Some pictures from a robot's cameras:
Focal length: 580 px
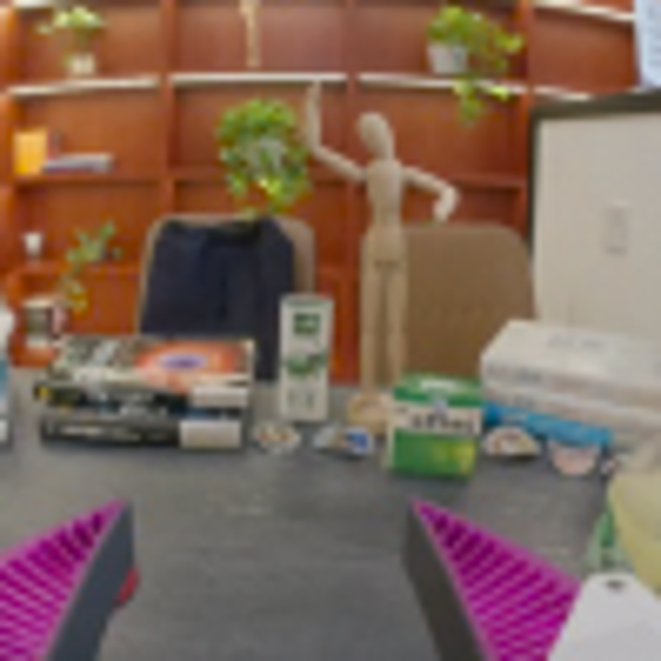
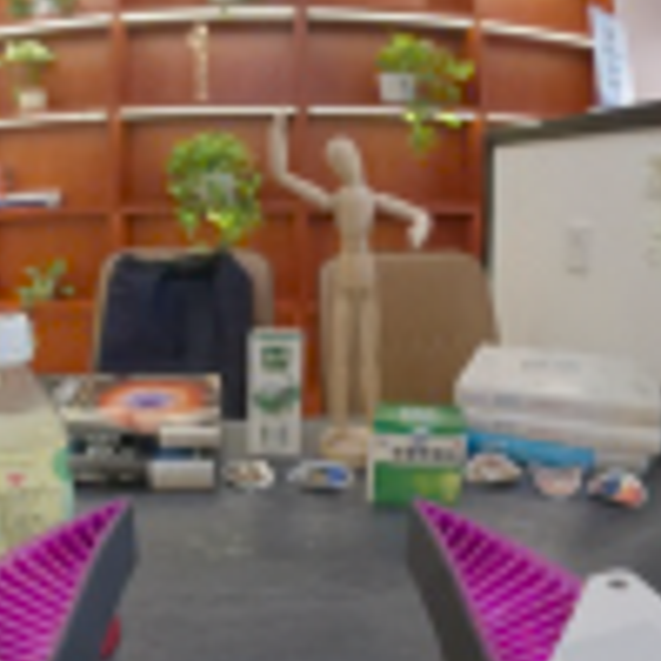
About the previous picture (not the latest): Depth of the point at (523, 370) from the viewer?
59.4cm from the camera.
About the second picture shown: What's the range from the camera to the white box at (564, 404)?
Depth: 56.5cm.
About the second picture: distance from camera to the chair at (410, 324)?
Its depth is about 127.7cm.
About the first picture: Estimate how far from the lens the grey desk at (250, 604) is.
About 36.3cm.
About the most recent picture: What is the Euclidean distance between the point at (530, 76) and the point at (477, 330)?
Just about 182.3cm.
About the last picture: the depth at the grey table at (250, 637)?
34.4cm, roughly.
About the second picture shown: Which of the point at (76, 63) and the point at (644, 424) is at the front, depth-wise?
That's the point at (644, 424).
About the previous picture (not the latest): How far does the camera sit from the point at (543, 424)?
It's 58.3cm away.
